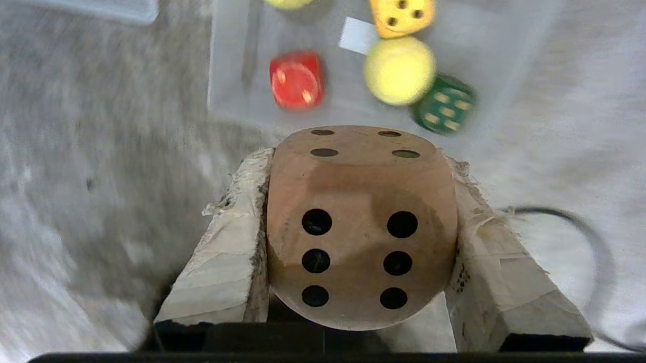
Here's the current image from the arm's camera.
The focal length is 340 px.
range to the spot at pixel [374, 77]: 321 mm
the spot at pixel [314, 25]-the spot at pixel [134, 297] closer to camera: The spot at pixel [314, 25]
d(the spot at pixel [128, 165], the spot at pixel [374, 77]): 350 mm
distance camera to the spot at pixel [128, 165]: 458 mm
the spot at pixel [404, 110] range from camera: 385 mm
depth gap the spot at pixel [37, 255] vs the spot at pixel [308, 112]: 173 mm
